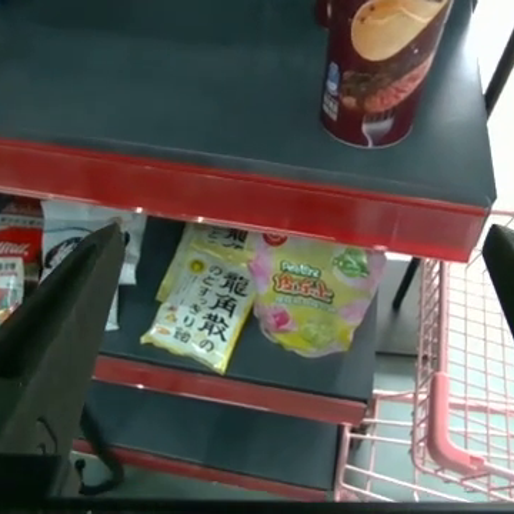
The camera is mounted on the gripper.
Camera distance of the plastic-lidded yellow crisp tube near (204,309)?
a. 1.85 m
b. 0.42 m
c. 1.13 m
d. 0.69 m
d
How broad is the plastic-lidded yellow crisp tube near (204,309)?
a. 0.03 m
b. 0.12 m
c. 0.01 m
d. 0.06 m
b
Distance of the maroon can near (386,30) from the lens?
a. 0.25 m
b. 0.12 m
a
